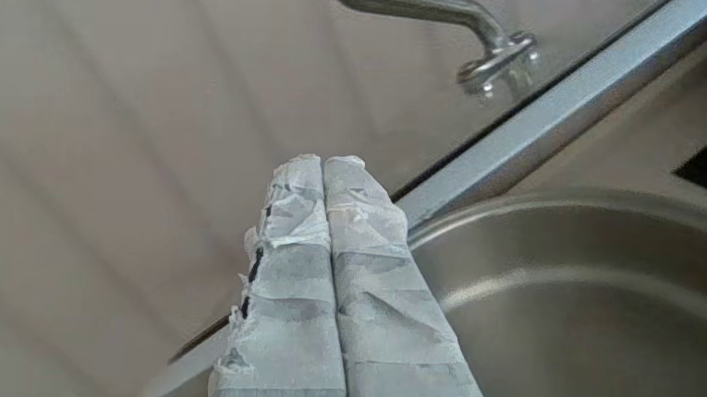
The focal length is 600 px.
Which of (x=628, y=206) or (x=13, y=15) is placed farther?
(x=628, y=206)

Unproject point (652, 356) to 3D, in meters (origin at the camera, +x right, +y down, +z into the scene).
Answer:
(0.197, 0.106, 0.428)

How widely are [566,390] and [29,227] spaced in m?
0.391

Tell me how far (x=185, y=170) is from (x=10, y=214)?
0.123 meters

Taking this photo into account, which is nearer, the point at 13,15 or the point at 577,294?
the point at 13,15

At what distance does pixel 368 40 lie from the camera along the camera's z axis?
462mm

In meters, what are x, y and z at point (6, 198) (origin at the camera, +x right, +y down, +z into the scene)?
(-0.226, -0.001, 0.368)

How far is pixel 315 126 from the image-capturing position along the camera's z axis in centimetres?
47.5

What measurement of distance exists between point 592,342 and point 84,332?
378 millimetres

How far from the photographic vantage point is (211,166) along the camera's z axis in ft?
1.451

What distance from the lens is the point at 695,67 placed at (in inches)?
23.69

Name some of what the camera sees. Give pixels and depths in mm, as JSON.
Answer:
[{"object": "pot", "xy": [650, 354], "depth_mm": 429}]

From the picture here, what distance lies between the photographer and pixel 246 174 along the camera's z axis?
46.2 centimetres

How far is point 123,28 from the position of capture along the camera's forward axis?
357 millimetres

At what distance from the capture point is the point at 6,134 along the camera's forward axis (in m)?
0.348

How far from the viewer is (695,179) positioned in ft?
1.778

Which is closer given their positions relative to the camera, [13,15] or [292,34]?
[13,15]

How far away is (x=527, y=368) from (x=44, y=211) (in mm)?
362
